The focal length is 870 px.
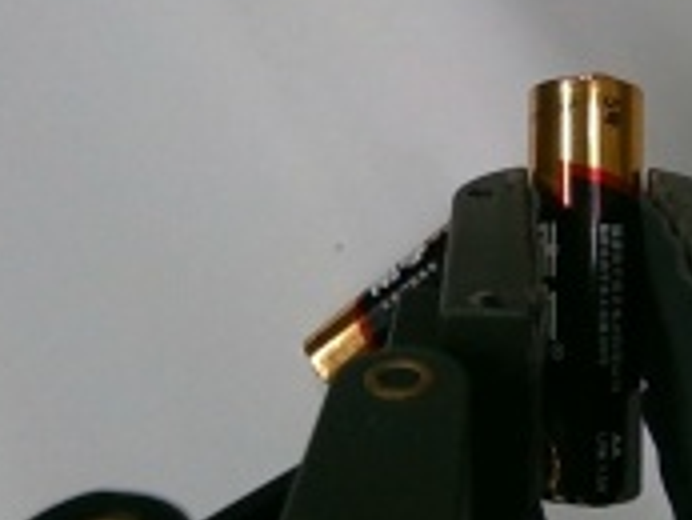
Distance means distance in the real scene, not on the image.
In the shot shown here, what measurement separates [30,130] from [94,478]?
84 mm

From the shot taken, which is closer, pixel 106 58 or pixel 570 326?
pixel 570 326

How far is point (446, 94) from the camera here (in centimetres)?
18.4

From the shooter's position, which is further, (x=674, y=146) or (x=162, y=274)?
(x=162, y=274)

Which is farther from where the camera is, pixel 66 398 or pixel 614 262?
pixel 66 398

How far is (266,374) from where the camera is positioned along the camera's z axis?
0.186 metres

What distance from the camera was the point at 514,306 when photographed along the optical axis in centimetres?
7.2

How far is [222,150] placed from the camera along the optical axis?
0.201m

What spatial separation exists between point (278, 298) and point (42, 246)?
61mm

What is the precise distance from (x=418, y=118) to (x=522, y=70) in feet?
0.080

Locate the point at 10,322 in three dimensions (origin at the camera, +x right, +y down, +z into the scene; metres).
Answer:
(-0.074, 0.013, 0.212)

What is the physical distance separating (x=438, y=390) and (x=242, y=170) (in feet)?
0.450

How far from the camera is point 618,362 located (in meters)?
0.089

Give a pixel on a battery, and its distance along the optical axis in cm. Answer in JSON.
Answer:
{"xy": [594, 298], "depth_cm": 9.0}

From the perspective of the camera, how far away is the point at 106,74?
21.8 centimetres

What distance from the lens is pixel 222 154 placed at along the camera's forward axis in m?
0.201

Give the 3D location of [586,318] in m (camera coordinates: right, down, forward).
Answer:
(0.025, 0.006, 0.090)

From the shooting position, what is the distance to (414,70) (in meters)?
0.188
